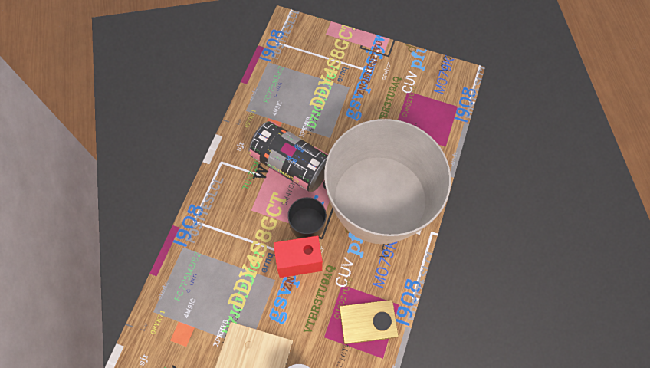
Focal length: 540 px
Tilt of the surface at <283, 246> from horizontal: 0 degrees
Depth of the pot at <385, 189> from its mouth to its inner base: 10 cm
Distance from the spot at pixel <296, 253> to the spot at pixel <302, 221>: 9 cm
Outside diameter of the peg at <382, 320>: 3 cm
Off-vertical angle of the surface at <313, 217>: 90 degrees
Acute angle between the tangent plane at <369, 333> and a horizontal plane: 0 degrees
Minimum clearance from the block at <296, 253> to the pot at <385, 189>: 4 cm
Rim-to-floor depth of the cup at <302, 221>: 4 cm
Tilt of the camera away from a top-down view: 22 degrees
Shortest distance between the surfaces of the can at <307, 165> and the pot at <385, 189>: 1 cm
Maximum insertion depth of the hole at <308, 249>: 2 cm
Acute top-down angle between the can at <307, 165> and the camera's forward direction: 60 degrees
